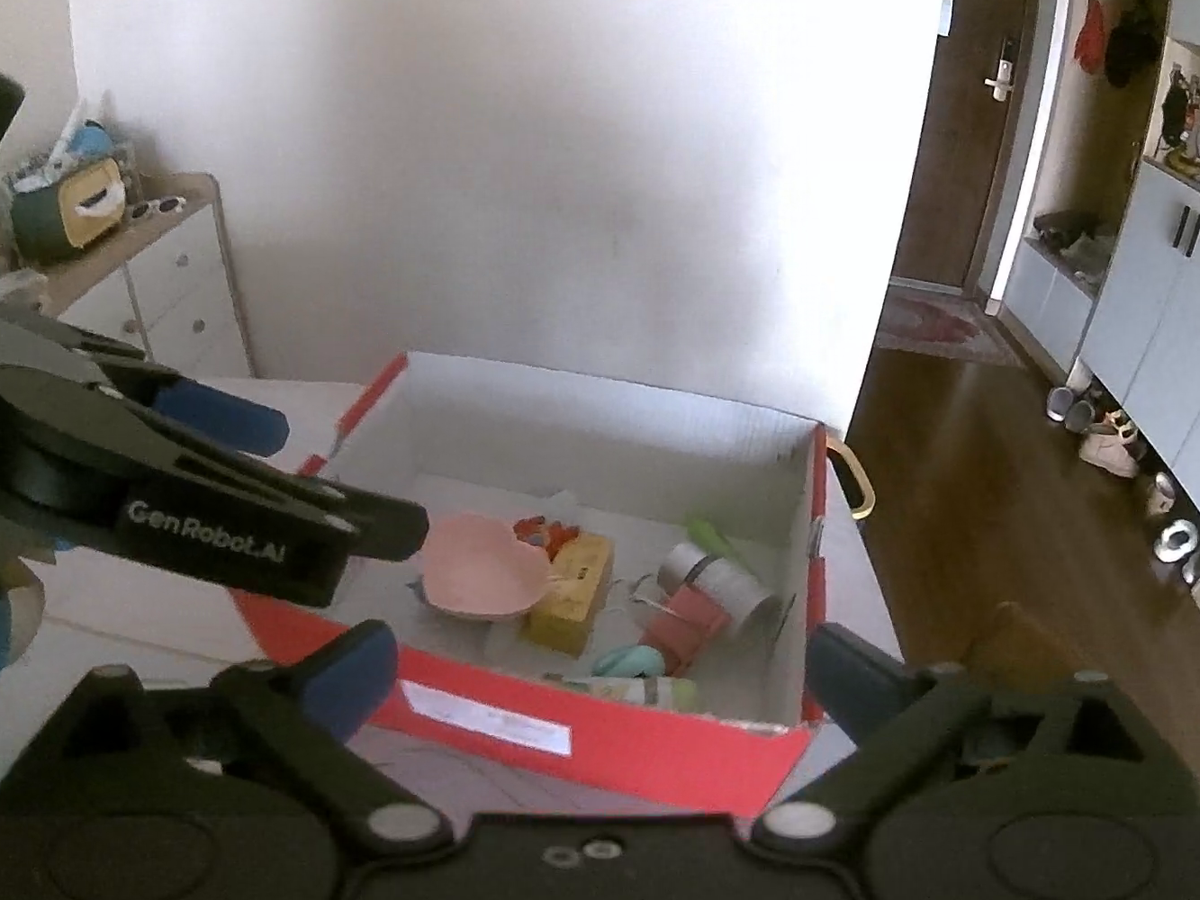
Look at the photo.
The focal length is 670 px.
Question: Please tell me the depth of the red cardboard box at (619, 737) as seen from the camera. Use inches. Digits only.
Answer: 10.6

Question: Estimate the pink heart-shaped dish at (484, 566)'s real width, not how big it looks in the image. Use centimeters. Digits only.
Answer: 7.4

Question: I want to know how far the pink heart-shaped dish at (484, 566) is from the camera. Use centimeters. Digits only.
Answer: 37.0

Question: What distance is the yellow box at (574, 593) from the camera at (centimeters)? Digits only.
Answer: 38.2

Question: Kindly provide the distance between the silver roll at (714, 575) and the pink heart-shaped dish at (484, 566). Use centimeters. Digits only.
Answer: 13.2

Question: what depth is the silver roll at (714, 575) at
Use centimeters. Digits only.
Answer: 38.3

